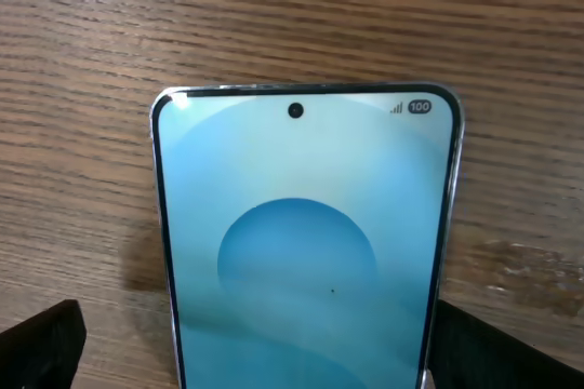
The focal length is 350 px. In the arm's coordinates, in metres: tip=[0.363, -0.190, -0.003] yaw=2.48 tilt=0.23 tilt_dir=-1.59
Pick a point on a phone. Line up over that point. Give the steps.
Phone: pixel (301, 249)
Where the gripper would land: (253, 319)
Offset right in the picture: about 0.012 m
Offset up in the picture: about 0.022 m
Picture right, in the arm's axes = (cos(yaw), sin(yaw)) = (cos(2.48), sin(2.48)) = (-0.789, 0.614)
Picture up, in the arm's axes = (-sin(yaw), cos(yaw)) = (-0.614, -0.789)
Move = offset right * picture right + offset up * picture up = 0.012 * (-0.789, 0.614) + 0.022 * (-0.614, -0.789) = (-0.023, -0.010) m
New position = tip + move = (0.363, -0.190) + (-0.023, -0.010) = (0.340, -0.200) m
Distance to move = sqrt((-0.023)^2 + (-0.010)^2) = 0.025 m
Already lined up (within 0.02 m)? 0.025 >= 0.02, so no
